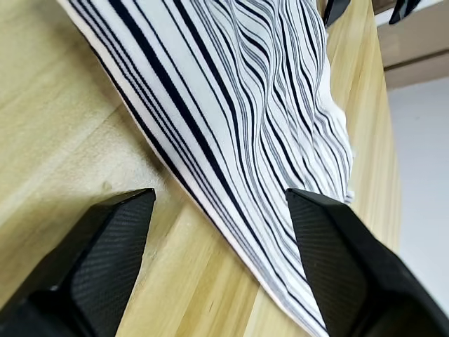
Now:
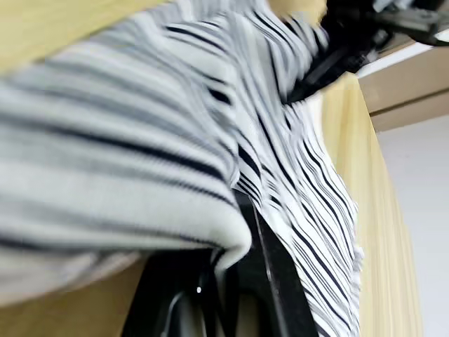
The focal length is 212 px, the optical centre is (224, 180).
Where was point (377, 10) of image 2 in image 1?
out of view
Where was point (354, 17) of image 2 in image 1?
out of view
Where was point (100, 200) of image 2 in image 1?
[212, 118]
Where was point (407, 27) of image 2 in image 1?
out of view
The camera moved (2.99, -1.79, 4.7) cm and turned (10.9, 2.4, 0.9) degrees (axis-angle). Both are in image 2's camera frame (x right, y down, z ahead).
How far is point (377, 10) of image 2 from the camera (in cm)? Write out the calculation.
In image 1: out of view, so can't triangulate
Depth ≈ 16.7 cm
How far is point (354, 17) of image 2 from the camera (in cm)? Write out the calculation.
In image 1: out of view, so can't triangulate
Depth ≈ 17.4 cm
